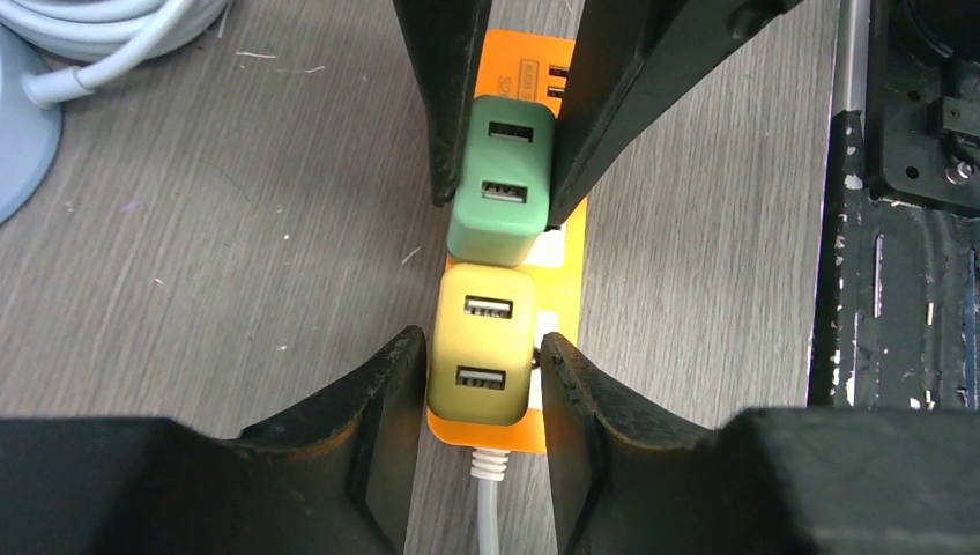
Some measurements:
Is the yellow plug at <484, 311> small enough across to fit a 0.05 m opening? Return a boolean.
true
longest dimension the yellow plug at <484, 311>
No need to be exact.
about 0.04 m
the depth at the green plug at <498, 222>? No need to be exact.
about 0.13 m
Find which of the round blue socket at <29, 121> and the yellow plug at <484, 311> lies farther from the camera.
the round blue socket
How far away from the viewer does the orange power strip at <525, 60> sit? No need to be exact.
about 0.19 m
